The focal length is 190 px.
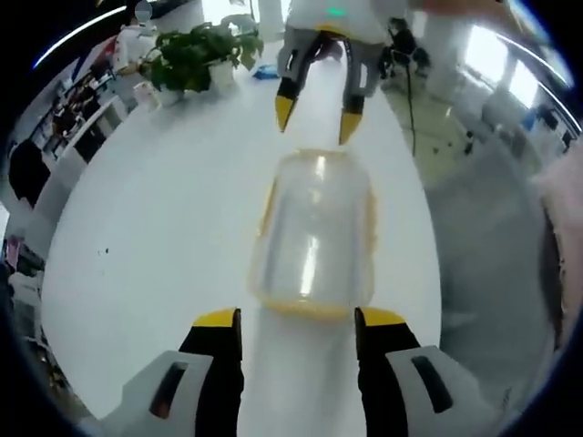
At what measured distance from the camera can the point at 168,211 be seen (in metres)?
0.282

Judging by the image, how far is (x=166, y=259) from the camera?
239 mm

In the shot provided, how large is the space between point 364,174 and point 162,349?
16.36 inches

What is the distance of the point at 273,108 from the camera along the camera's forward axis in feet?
1.387

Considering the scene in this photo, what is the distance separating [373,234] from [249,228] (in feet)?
0.562

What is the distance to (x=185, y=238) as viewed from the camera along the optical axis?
25.5 cm

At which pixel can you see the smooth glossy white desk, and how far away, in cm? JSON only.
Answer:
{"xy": [155, 273], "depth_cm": 22.7}

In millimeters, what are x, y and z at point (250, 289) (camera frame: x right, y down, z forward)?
(-58, 86, 220)

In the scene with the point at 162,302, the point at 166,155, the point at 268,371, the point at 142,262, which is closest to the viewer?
the point at 268,371

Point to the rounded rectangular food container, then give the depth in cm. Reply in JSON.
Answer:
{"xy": [313, 231], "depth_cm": 25.7}

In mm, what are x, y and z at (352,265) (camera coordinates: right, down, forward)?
(69, 59, 232)

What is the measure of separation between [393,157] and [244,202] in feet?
0.934

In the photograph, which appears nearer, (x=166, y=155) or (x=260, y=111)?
(x=166, y=155)

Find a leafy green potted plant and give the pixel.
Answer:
[201, 53]

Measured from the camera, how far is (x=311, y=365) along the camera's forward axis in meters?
0.172

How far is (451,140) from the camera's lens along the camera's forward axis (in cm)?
158.0

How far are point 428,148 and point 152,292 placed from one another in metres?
2.147

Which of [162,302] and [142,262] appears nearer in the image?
[162,302]

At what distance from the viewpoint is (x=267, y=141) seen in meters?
0.354

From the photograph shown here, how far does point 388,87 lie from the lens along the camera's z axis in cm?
213.6
